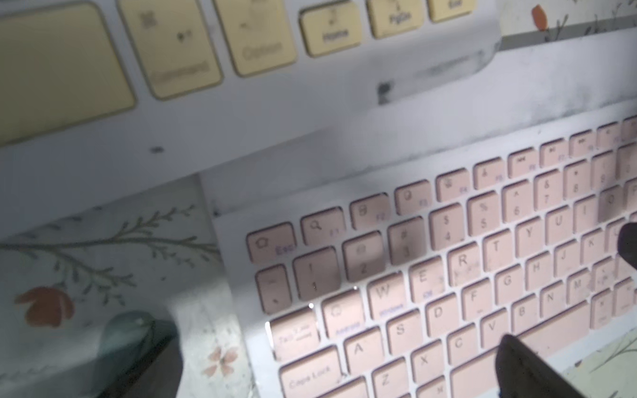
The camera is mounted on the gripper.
Tell me the distance from the camera to the point at 367,255. Answer in cm. 11.1 centimetres
Estimate the real-world distance between the point at 219,160 and the point at 367,255. Answer in cm. 6.2 centimetres
The point at 176,394 from the point at 384,349, distance in cm? 7.1 centimetres
Which of the two, the point at 219,160 or the point at 384,349, is further from the camera? The point at 384,349
Distance from camera: which is greater, the point at 471,368 or the point at 176,394? The point at 471,368
What's the straight distance from the point at 596,117 over to the point at 472,218 in cm? 7.1 centimetres
Does the gap between the lens and the point at 596,117 exceed 6 centimetres? Return a boolean. True
